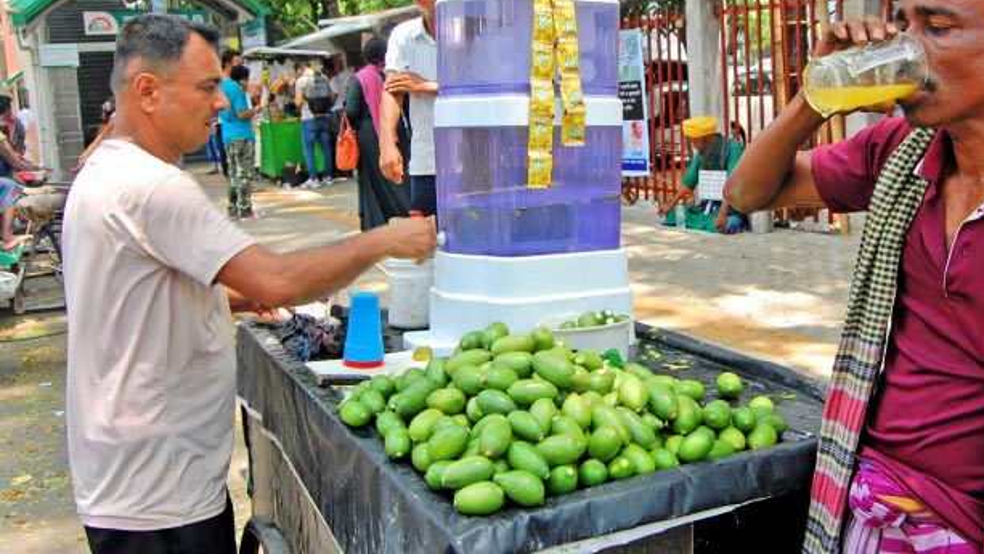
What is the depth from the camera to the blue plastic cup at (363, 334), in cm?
284.4
